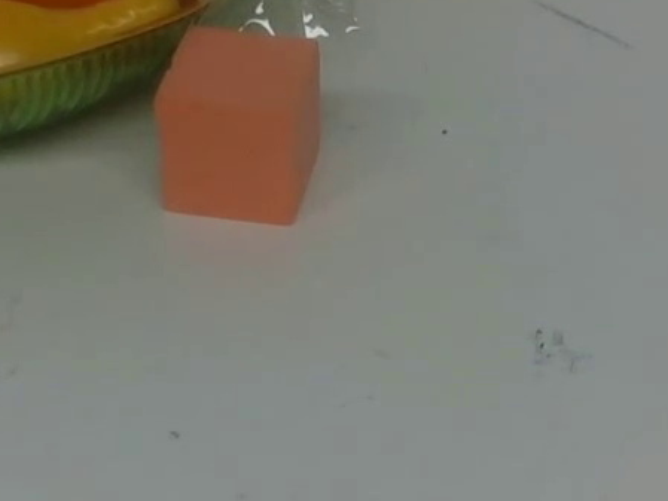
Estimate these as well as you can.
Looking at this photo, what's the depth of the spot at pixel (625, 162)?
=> Approximately 37.9 cm
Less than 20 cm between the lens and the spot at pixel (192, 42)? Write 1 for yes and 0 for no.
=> 0
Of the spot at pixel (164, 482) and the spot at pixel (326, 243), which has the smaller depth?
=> The spot at pixel (164, 482)
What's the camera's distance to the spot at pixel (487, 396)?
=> Approximately 30.9 cm
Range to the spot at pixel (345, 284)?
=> Approximately 33.8 cm
